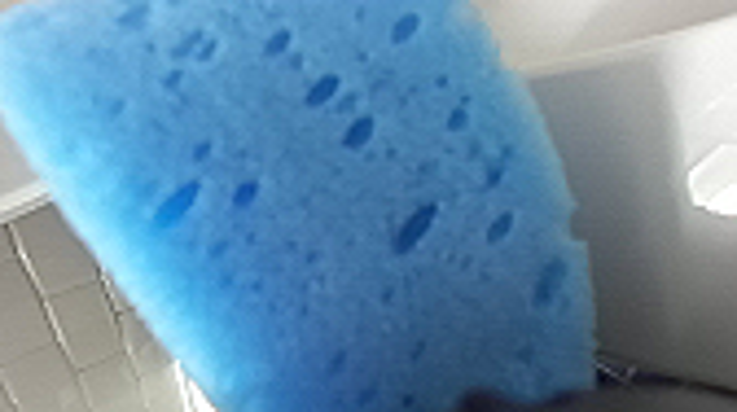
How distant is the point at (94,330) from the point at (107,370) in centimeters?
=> 9.8 cm
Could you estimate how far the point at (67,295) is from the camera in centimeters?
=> 60.4 cm
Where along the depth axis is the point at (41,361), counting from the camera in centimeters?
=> 61.2 cm
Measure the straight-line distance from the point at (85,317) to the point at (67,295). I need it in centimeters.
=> 5.5 cm
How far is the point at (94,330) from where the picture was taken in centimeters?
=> 65.5 cm
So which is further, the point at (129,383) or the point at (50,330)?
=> the point at (129,383)
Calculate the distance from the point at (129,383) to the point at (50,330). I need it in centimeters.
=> 20.5 cm
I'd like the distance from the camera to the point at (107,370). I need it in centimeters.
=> 69.9 cm
